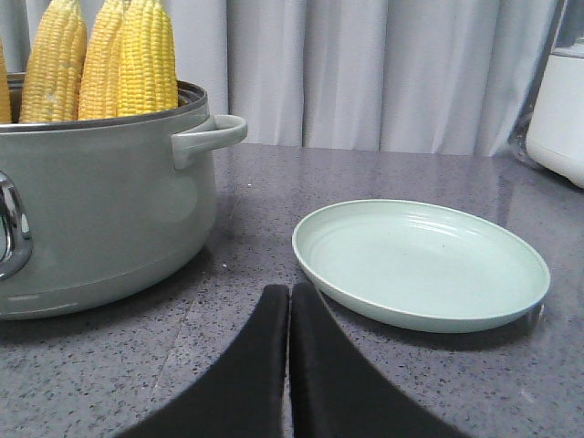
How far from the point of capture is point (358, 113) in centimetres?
73.9

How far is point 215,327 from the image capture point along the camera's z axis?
1.017ft

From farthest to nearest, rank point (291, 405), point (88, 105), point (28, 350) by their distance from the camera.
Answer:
point (88, 105)
point (28, 350)
point (291, 405)

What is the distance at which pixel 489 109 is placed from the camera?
2.402 feet

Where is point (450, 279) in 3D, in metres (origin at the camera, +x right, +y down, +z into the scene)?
(0.129, 0.060, 0.368)

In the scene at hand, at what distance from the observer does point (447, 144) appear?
75.1 cm

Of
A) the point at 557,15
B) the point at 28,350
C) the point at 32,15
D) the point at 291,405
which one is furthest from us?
the point at 32,15

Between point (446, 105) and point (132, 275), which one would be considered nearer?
point (132, 275)

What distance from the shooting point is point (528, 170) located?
2.255ft

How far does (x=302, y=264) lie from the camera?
13.19 inches

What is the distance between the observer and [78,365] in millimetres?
272

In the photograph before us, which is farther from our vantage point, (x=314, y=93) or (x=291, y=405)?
(x=314, y=93)

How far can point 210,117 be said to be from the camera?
35.0 centimetres

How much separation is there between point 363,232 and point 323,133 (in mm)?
368

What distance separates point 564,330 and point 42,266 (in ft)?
1.13

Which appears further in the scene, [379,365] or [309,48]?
[309,48]

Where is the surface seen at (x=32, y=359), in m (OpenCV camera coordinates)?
(-0.154, 0.092, 0.274)

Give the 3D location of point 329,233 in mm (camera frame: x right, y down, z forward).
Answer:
(37, 25, 421)

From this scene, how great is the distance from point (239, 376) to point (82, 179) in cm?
22.1

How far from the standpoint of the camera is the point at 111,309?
32.2 cm

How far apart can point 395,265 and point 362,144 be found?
16.10 inches

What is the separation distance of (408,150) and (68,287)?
23.94 inches

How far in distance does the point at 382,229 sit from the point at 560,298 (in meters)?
0.15
